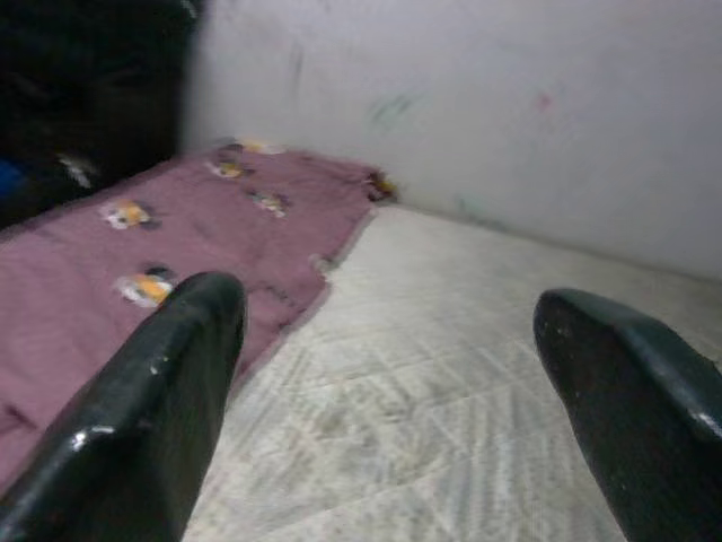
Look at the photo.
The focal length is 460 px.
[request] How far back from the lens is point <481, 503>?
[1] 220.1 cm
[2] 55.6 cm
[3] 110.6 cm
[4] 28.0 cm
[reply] 2
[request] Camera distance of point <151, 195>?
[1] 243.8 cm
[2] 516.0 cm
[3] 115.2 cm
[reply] 3
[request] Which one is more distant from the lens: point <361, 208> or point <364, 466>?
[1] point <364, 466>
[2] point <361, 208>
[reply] 2
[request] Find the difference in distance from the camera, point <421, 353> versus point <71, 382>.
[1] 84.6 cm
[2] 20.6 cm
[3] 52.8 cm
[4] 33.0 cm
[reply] 2
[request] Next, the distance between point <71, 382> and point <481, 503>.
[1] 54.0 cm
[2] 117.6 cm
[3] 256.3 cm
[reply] 1
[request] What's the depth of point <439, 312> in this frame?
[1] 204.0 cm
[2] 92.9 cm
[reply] 2
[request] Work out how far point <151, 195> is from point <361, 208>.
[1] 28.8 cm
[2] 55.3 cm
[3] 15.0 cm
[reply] 2
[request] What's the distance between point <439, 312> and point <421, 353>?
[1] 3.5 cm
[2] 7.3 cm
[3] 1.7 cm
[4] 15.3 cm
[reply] 4
